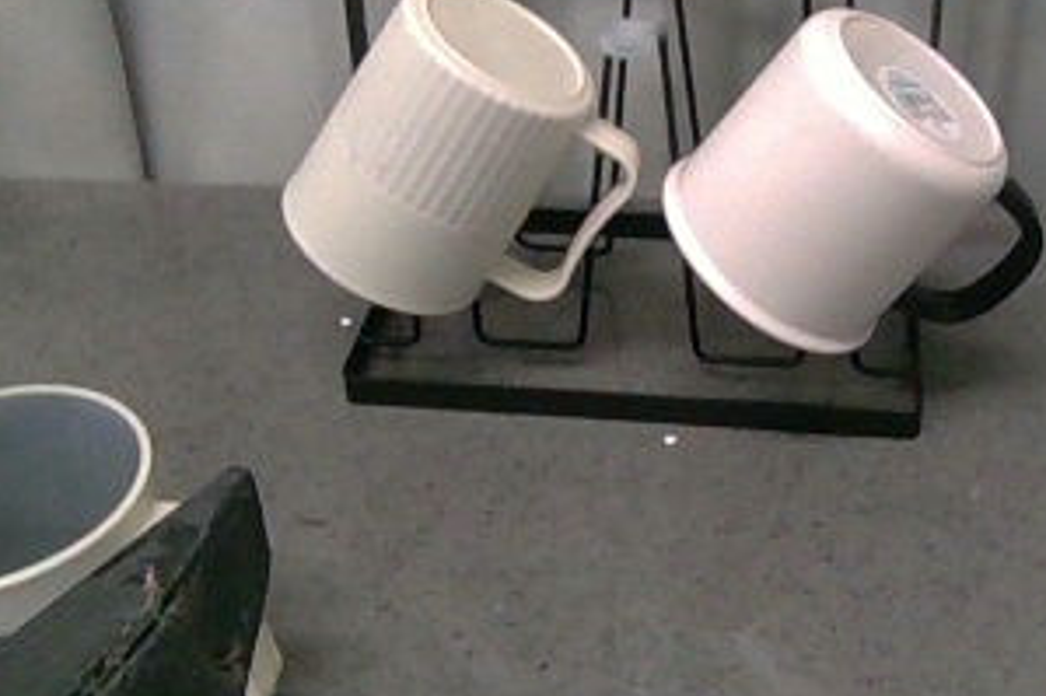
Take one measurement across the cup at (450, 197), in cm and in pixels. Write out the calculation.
Physical size ≈ 11.7 cm
Edge pixels: (382, 306), (556, 31)
Size in pixels = √((556 − 382)² + (306 − 31)²) = 325 px
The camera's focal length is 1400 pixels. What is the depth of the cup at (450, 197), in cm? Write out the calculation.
Distance from the camera = focal length × physical size ÷ size in pixels = 1400 × 11.7 ÷ 325 = 50.4 cm
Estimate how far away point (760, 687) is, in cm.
43.5
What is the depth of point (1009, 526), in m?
0.497
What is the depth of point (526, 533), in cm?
49.2
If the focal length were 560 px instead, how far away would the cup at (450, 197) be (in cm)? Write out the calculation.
Distance from the camera = focal length × physical size ÷ size in pixels = 560 × 11.7 ÷ 325 = 20.2 cm
